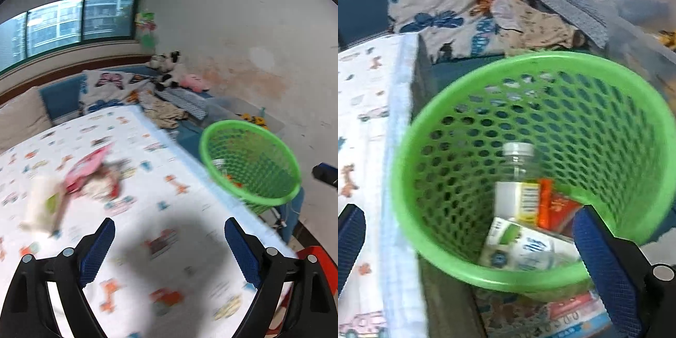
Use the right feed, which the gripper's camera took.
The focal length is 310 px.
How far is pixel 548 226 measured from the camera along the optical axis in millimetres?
399

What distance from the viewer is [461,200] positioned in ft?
1.334

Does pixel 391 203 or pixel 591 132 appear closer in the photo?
pixel 391 203

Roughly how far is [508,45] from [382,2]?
0.600 m

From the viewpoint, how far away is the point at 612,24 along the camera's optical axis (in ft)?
2.276

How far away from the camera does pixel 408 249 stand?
0.250 m

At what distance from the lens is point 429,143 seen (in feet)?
1.095

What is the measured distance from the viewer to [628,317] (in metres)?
0.075

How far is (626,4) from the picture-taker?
72.1 cm

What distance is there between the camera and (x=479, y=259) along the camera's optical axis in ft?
1.137

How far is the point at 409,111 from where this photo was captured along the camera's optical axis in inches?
15.31

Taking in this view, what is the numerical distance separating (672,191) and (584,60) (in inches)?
7.30

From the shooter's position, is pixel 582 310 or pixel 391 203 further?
pixel 582 310

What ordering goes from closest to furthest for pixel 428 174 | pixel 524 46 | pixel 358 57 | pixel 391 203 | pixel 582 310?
1. pixel 391 203
2. pixel 428 174
3. pixel 582 310
4. pixel 358 57
5. pixel 524 46

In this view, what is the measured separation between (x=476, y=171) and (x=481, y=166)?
0.037 ft

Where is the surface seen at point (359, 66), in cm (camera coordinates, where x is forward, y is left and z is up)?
(50.6, 27.2, 18.7)

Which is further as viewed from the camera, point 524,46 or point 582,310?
point 524,46

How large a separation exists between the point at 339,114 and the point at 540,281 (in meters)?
0.375

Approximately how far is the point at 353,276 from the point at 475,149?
8.93 inches

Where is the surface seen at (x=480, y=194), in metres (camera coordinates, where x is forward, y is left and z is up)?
(0.439, 0.037, -0.036)

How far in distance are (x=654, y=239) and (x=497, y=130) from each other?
369 millimetres

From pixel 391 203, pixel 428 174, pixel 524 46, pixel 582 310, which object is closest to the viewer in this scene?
pixel 391 203

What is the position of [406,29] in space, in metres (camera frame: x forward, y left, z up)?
(1.088, 0.389, 0.546)
